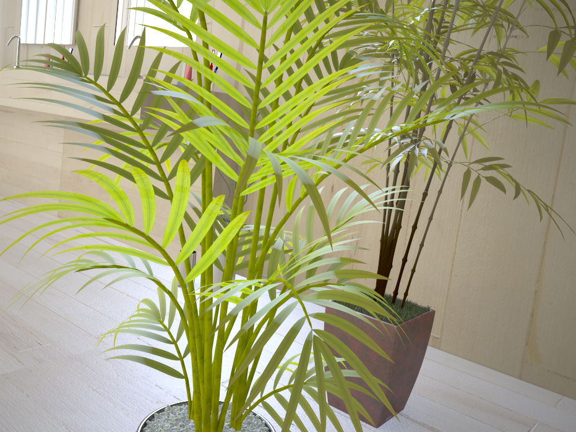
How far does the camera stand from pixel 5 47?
3.69 meters

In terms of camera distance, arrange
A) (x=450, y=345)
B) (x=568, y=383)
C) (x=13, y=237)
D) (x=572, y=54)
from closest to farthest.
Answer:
1. (x=572, y=54)
2. (x=568, y=383)
3. (x=450, y=345)
4. (x=13, y=237)

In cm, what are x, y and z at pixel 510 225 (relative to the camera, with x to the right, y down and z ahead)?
(69, 3, 169)

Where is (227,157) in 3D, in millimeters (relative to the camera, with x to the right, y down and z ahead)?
(-259, -249, 2333)

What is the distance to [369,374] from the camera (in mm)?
576

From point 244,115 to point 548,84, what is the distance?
1.23 metres

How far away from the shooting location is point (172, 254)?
8.17ft

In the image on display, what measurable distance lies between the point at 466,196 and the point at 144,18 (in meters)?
1.89

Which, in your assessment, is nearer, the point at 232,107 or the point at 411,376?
the point at 411,376

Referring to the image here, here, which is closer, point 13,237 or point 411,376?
point 411,376

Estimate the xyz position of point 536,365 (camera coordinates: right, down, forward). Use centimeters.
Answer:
(75, 45, 167)

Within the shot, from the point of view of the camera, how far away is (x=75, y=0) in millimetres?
3096

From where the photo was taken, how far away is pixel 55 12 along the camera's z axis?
322 centimetres

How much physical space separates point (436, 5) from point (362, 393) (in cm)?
91

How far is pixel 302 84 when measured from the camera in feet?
7.07

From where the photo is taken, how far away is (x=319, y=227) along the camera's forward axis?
214 cm

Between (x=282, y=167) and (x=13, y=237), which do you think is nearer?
(x=282, y=167)

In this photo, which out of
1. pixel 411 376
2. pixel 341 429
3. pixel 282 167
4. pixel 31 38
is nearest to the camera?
pixel 282 167

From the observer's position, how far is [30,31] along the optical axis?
3.42 m

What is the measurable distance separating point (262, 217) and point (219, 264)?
1.43 meters

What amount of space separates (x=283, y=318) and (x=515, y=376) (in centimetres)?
138

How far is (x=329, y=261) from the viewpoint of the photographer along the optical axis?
2.16 feet

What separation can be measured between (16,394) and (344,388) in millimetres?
996
